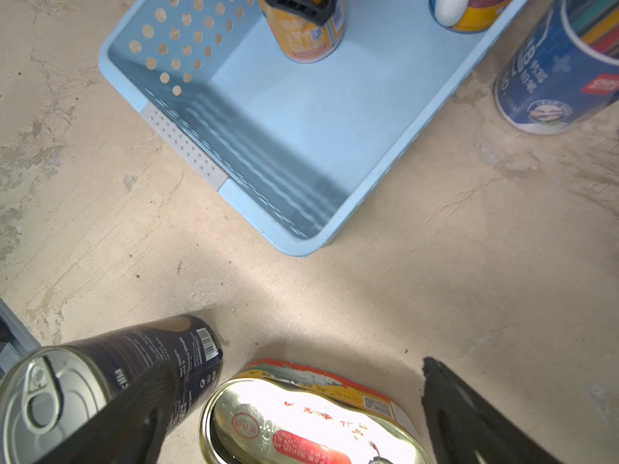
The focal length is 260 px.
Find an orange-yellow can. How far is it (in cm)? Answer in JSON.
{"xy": [308, 41], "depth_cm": 23.0}
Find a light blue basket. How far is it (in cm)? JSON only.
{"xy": [293, 136], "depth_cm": 24.1}
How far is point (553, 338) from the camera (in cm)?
18.0
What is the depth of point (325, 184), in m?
0.227
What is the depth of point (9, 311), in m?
0.279
